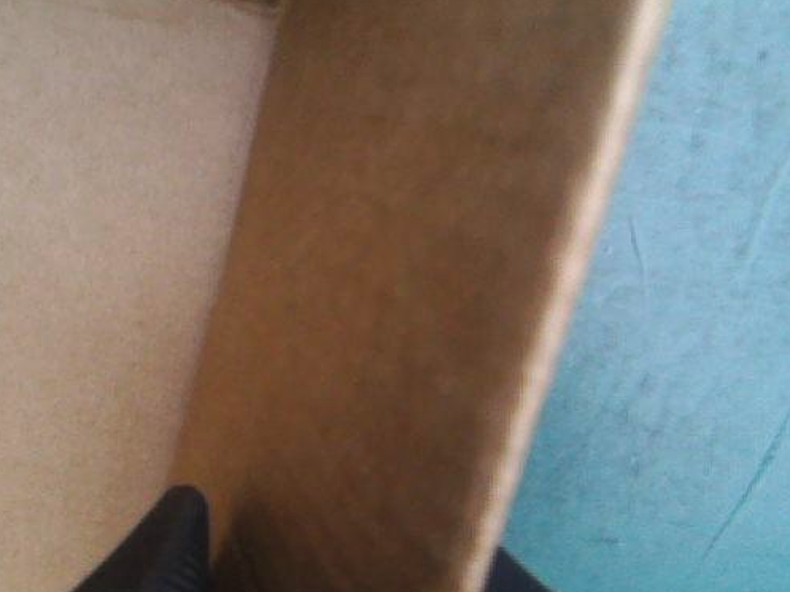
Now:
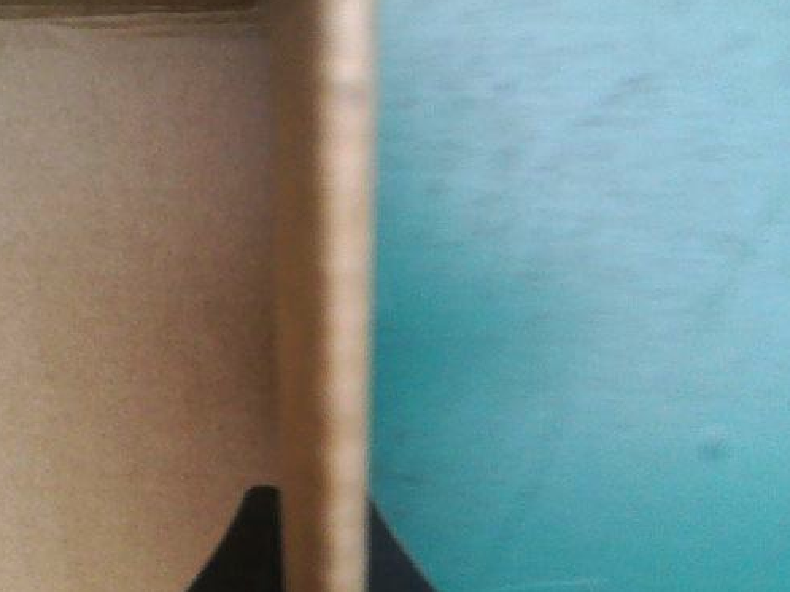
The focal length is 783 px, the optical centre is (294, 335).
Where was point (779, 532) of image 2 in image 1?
out of view
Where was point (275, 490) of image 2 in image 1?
on the gripper
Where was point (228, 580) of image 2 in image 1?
on the gripper
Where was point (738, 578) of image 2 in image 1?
out of view
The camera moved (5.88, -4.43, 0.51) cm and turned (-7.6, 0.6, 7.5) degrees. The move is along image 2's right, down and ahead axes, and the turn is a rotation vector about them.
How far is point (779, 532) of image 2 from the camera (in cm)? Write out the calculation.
In image 1: out of view, so can't triangulate
Depth ~ 16.6 cm
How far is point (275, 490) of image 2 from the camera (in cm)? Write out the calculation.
In image 1: it moves with the camera, so can't triangulate
Depth ~ 11.5 cm
